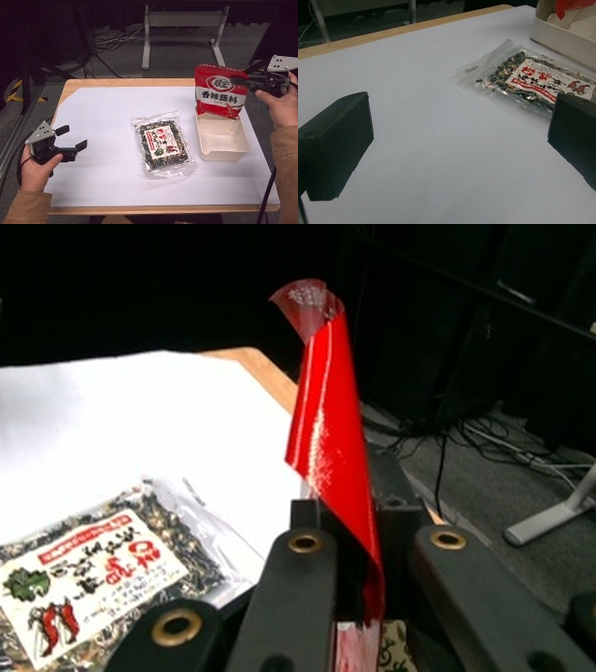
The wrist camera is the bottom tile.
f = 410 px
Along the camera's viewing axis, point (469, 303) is 140.6 cm out.
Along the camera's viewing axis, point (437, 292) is 146.7 cm out.
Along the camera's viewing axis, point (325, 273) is 159.6 cm out.
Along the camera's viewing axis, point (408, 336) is 162.0 cm out.
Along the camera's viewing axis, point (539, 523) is 143.1 cm out.
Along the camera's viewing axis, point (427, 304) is 151.5 cm out.
